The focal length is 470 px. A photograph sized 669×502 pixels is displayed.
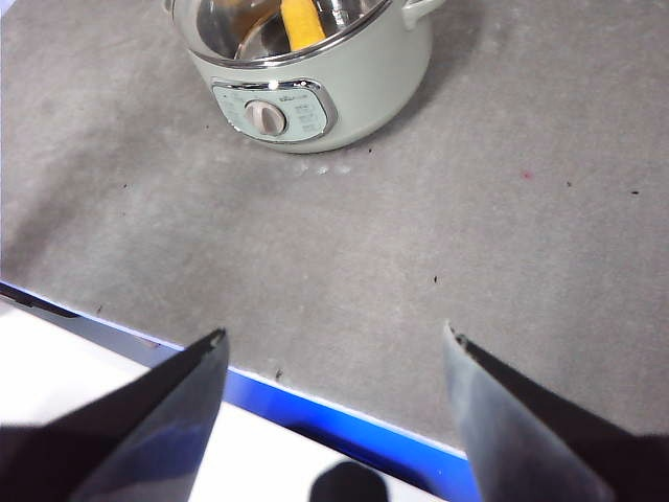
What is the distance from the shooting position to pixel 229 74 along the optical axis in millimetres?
416

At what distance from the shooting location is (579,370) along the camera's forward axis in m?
0.355

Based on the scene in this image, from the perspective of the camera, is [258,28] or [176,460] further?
[258,28]

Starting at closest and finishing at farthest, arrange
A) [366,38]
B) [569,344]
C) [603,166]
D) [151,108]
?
[569,344], [366,38], [603,166], [151,108]

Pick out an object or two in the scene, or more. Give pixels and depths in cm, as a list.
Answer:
- pot (345, 72): 40.9 cm
- corn (300, 23): 48.8 cm

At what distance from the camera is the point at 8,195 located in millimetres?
612

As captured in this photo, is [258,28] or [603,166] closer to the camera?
[603,166]

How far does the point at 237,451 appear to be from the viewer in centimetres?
39.7

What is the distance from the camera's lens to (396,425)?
372 millimetres

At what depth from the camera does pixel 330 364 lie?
0.407 m

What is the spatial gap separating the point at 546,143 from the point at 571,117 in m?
0.037

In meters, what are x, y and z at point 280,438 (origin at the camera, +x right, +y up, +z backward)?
(-0.052, -0.158, -0.394)

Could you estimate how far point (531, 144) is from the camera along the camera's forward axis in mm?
451

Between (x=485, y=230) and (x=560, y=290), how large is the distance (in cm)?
8.1

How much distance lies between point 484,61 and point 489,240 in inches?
8.53

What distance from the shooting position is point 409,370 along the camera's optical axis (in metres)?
0.388

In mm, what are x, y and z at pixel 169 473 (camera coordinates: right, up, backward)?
(-34, -44, -93)

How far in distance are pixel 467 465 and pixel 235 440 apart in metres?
0.190
